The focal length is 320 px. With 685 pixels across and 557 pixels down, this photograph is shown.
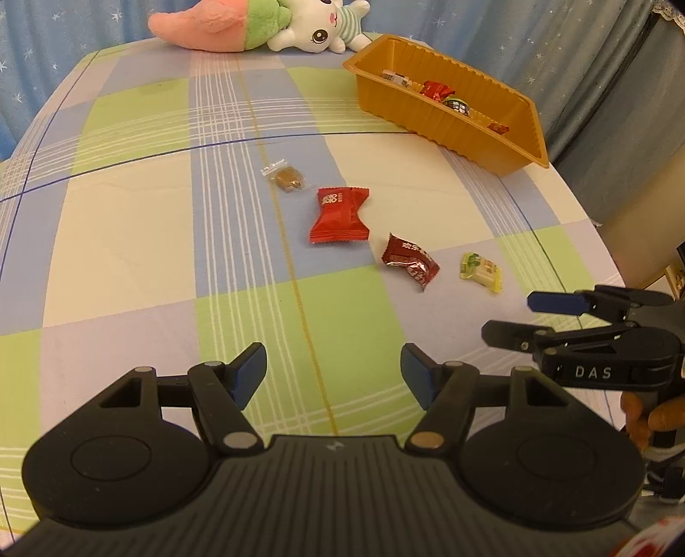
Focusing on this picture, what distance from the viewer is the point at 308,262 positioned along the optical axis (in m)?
0.258

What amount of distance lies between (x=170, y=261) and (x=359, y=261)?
0.157m

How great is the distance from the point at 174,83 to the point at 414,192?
36.5 cm

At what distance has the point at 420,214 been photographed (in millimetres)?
308

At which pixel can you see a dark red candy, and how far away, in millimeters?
[410, 262], 259 millimeters

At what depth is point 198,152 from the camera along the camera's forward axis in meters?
0.297

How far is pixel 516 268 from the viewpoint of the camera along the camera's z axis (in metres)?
0.299

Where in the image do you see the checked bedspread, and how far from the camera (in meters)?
[129, 240], 0.235 meters

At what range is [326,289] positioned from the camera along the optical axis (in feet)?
0.815

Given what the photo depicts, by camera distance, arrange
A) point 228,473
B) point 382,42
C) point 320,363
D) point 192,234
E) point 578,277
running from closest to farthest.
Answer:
1. point 228,473
2. point 320,363
3. point 192,234
4. point 578,277
5. point 382,42

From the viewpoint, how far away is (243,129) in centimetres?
32.5

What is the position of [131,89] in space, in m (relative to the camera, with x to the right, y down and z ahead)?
(-0.297, -0.267, 0.342)

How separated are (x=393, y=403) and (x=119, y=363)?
20.1cm

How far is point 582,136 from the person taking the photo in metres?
0.948

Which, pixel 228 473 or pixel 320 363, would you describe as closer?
pixel 228 473

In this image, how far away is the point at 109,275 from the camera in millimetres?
217

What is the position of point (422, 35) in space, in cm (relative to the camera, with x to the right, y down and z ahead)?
(26.0, -69.0, 72.2)

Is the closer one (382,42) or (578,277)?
(578,277)

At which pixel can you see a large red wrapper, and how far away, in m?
(339,215), 0.256 m

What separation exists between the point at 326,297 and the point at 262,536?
21.0 cm
